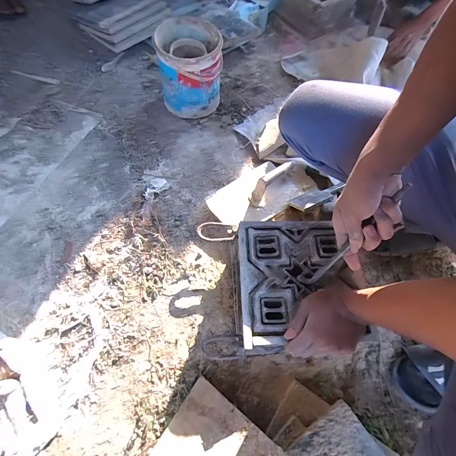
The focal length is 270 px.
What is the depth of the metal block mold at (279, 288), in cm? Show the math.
Edges: (330, 221), (204, 355)
Actual size: about 36.5 cm
Size in the image = sqrt((330 - 204)^2 + (355 - 221)^2) = 184 px
Depth = focal length * actual size / size in the image = 270 * 36.5 / 184 = 53.6 cm
